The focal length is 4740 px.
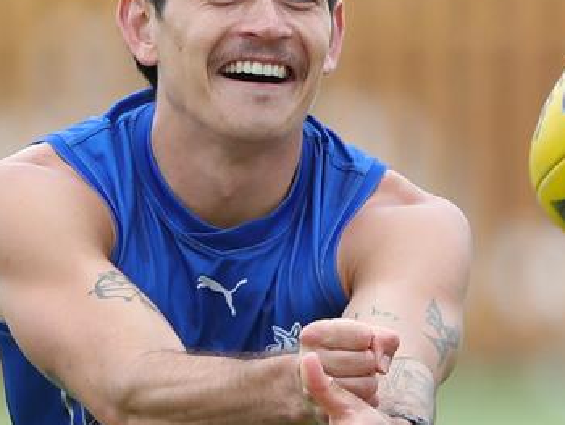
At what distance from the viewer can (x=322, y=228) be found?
12.8 m

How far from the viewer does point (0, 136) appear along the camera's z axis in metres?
38.0

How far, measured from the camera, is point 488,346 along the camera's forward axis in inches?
1469

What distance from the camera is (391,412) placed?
1089cm

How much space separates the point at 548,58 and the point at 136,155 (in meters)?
25.3

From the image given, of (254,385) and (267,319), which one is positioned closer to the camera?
(254,385)

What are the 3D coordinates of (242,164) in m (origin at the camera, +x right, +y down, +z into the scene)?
(-0.11, -0.13, 12.86)

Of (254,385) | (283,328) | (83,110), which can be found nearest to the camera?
(254,385)

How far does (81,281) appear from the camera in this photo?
38.9ft

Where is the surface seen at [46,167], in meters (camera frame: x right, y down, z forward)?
(-0.63, -0.12, 12.57)

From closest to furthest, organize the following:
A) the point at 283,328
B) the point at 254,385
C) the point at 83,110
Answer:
the point at 254,385
the point at 283,328
the point at 83,110

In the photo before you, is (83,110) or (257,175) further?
(83,110)

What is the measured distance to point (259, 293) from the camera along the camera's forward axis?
496 inches

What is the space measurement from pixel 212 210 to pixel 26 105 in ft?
81.6

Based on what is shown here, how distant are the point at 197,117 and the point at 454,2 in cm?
2590

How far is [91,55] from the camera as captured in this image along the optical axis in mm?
37343

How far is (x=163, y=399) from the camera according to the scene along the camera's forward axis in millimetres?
10952

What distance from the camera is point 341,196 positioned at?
12953 mm

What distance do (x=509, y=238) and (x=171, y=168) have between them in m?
24.6

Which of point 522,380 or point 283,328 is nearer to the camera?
point 283,328

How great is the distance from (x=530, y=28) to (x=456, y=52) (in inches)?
28.4

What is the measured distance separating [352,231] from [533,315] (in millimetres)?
24325

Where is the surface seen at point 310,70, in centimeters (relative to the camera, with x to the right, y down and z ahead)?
(7, -37, 1240)
